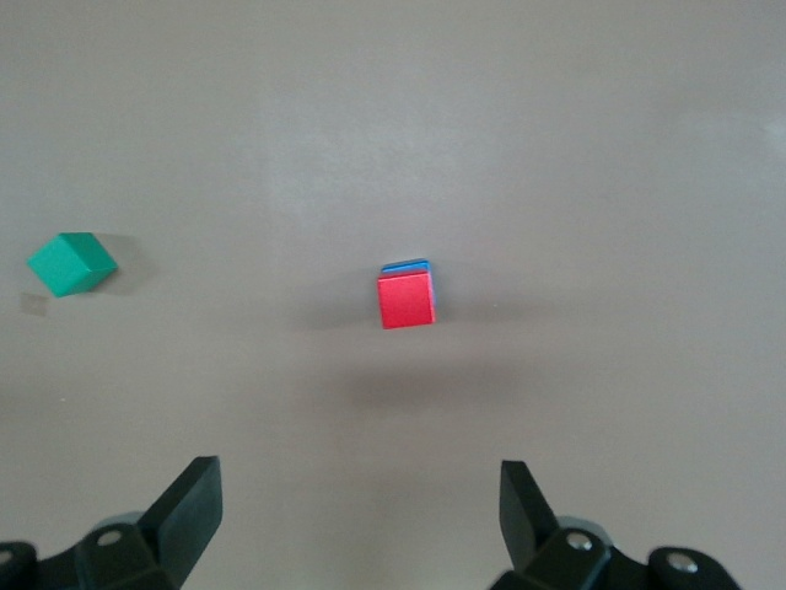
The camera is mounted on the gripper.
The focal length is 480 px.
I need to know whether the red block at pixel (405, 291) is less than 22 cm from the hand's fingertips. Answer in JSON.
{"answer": false}
